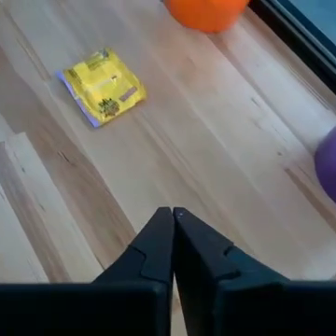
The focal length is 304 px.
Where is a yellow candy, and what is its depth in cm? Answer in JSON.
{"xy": [101, 86], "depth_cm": 34.1}
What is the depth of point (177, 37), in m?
0.399
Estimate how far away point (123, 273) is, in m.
0.061
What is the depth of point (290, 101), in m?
0.379
